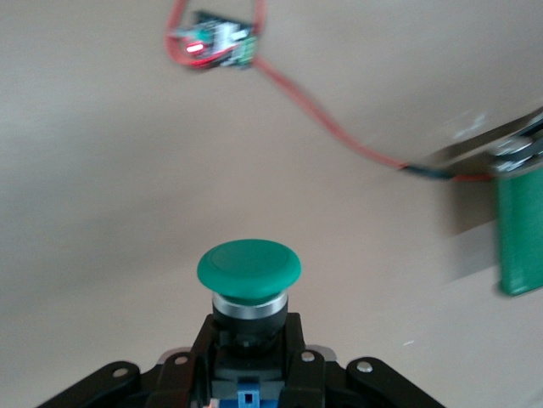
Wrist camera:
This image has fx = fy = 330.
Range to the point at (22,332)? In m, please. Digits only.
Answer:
0.360
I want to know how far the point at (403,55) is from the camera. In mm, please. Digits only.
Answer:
301
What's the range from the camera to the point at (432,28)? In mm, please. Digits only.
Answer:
295
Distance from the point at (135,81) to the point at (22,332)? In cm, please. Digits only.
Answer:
30.4
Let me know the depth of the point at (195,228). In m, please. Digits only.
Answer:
0.341
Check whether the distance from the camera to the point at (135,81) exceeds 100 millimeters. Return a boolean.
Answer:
true
